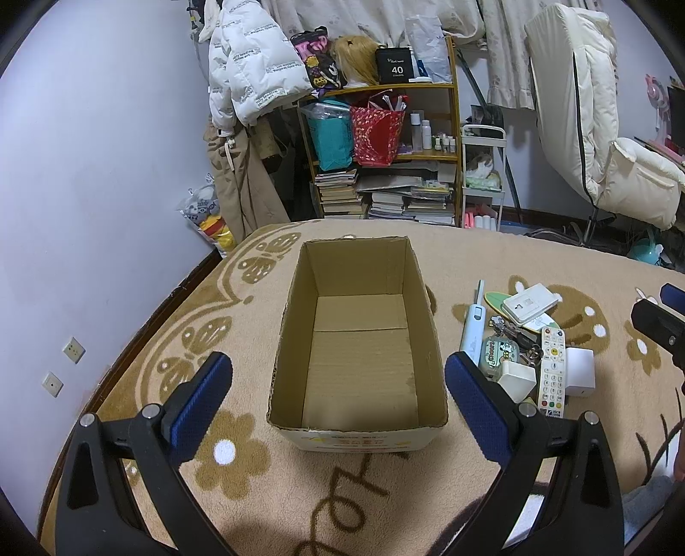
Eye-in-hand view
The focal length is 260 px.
need distance the open cardboard box located at (x=357, y=342) to the spot at (x=127, y=221)

112.2 centimetres

What depth does the camera see the open cardboard box located at (x=357, y=342) at?

Its depth is about 35.0 centimetres.

how far the spot at (x=172, y=309) from the spot at (x=144, y=190)

Roughly 59.1 centimetres.

Next: depth of the spot at (x=172, y=309) minus depth of the spot at (x=209, y=376).

Something like 102.5 centimetres.

What's the z-distance of the spot at (x=144, y=190) from the camera?

Maybe 89.8 centimetres.

Quick one: the spot at (x=127, y=221) or the spot at (x=450, y=346), which is farther out from the camera?

It would be the spot at (x=127, y=221).

